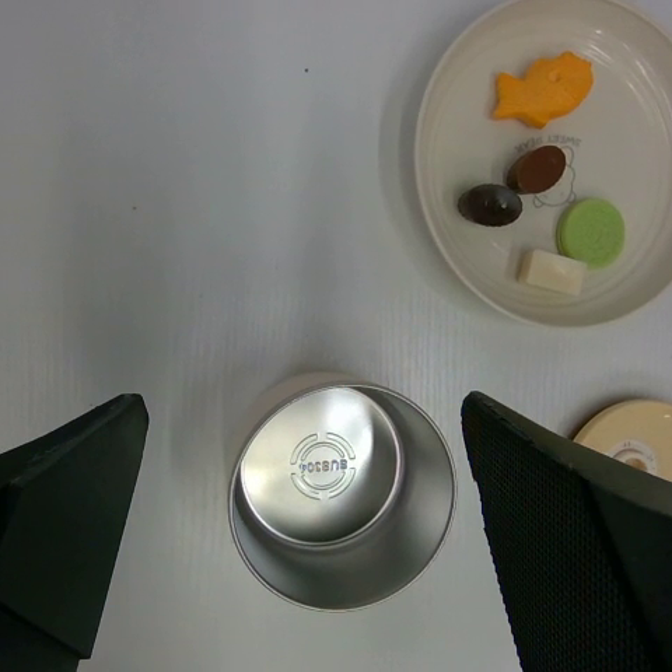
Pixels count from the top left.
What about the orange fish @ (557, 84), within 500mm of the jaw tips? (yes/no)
Yes
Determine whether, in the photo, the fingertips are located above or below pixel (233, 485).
Above
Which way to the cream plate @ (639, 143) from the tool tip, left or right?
Right
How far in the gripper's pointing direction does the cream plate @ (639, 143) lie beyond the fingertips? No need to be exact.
~24cm
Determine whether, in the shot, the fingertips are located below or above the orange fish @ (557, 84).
Below
